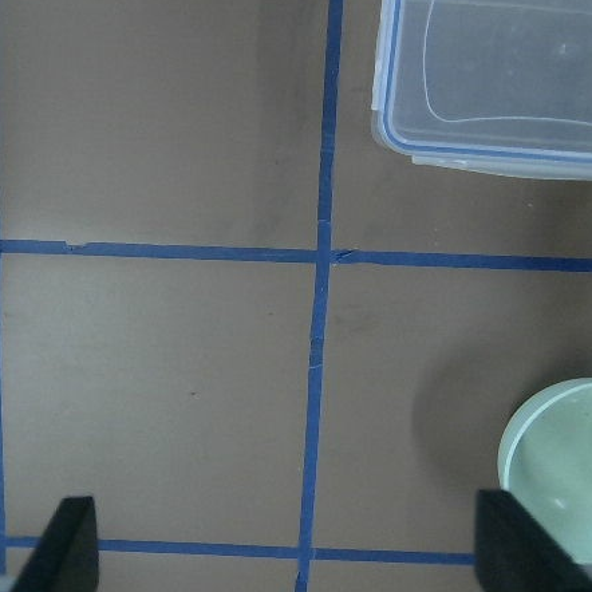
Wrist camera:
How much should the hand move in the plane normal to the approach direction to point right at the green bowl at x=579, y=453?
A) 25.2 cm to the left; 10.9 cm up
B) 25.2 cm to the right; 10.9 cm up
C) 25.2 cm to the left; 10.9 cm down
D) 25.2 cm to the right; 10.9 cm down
D
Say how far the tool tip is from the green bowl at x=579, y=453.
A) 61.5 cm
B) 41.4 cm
B
